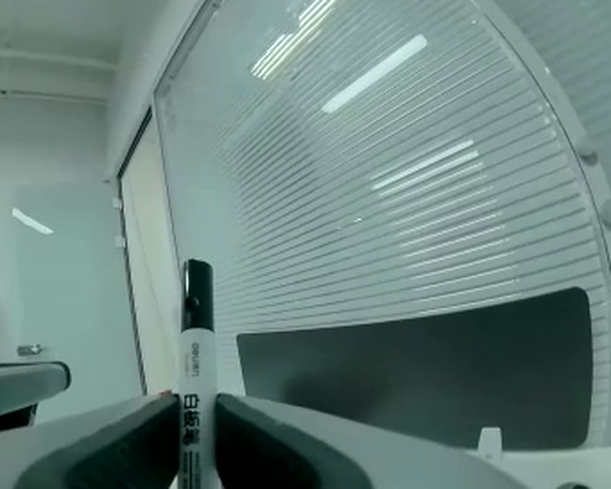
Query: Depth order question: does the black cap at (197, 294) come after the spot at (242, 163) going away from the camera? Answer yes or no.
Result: No
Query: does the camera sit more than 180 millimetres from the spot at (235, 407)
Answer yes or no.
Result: No
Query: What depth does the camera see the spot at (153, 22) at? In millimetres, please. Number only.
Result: 1280
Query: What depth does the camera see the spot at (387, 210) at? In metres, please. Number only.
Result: 0.561
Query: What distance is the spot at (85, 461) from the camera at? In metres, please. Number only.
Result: 0.037
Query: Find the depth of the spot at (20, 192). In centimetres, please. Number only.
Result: 126.7
